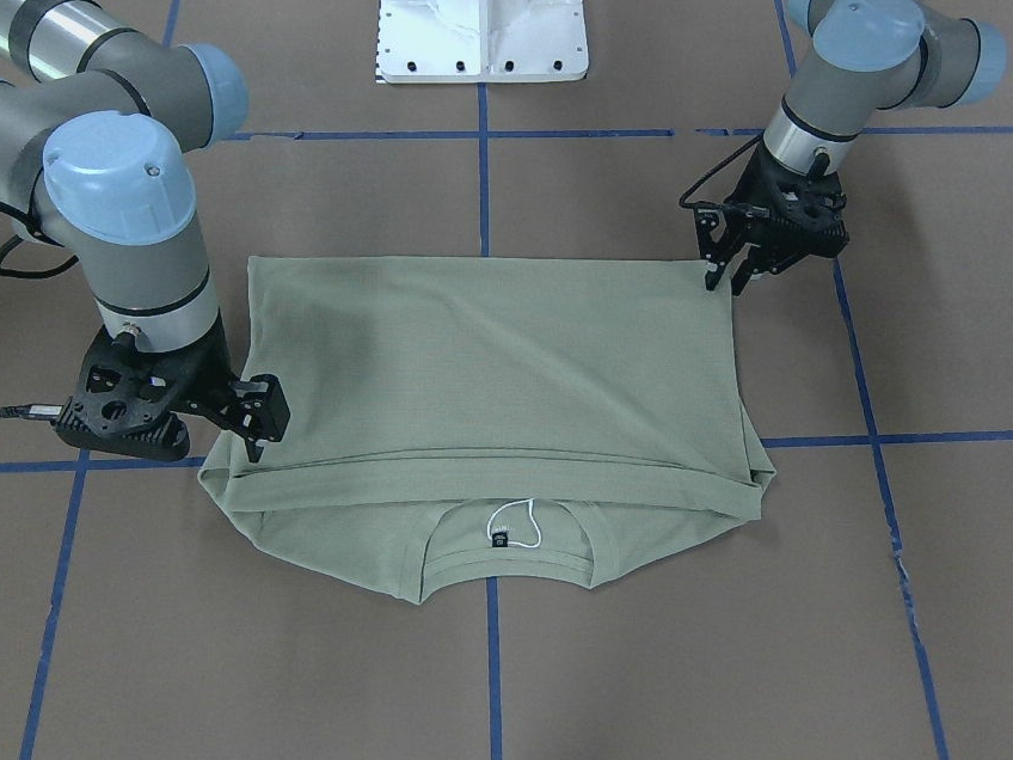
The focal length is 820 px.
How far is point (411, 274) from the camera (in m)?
0.903
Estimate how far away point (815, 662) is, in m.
0.762
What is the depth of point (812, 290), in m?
0.929
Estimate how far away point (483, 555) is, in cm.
78.7
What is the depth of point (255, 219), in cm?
93.4
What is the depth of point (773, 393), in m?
0.877
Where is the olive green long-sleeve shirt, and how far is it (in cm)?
(575, 418), 84.4 cm
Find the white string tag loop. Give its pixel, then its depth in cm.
(498, 539), 79.0 cm
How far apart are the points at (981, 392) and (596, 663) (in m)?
0.501
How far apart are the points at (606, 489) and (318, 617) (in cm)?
29.5
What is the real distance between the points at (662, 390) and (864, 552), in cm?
25.2
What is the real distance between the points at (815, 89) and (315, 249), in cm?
54.7
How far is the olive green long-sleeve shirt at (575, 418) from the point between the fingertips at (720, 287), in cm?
22.3
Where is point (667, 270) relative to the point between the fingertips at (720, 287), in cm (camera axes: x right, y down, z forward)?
-5.8, -1.9, 1.0
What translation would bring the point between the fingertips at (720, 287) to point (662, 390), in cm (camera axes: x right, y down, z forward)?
-7.1, 11.0, -4.7
